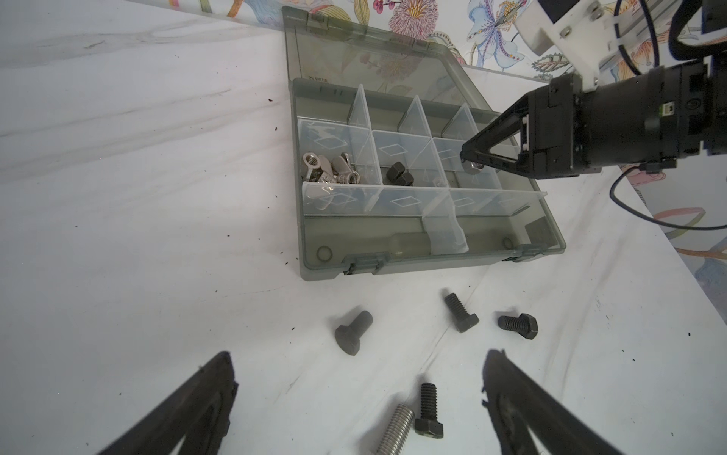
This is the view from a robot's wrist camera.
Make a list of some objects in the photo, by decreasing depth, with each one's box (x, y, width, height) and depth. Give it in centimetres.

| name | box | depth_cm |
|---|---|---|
| gray plastic organizer box | [283, 7, 282, 273] | 32.7 |
| black nut | [386, 162, 20, 21] | 29.8 |
| black hex bolt | [498, 314, 40, 25] | 26.8 |
| black hex bolt | [445, 293, 34, 40] | 24.6 |
| black hex bolt | [335, 311, 38, 45] | 20.6 |
| black hex bolt | [414, 383, 30, 56] | 19.8 |
| black nut | [414, 418, 30, 21] | 19.7 |
| silver threaded bolt | [376, 404, 38, 51] | 19.1 |

